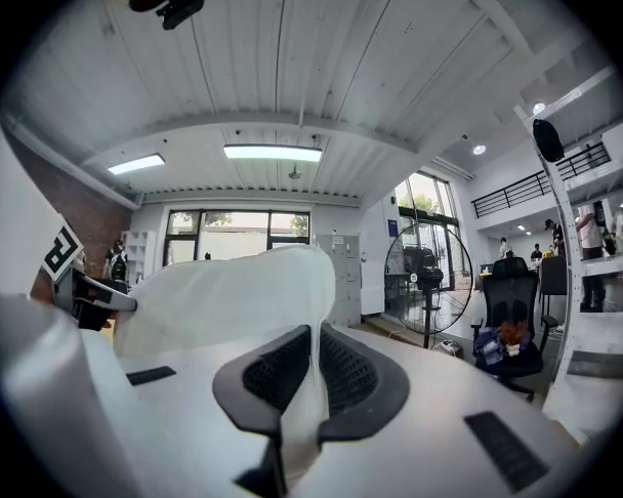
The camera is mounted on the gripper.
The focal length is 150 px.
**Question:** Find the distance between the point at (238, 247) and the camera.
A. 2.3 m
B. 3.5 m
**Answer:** B

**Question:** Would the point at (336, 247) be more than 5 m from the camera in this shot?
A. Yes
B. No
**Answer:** B

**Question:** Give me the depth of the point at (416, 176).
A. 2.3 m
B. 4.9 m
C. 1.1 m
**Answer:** B

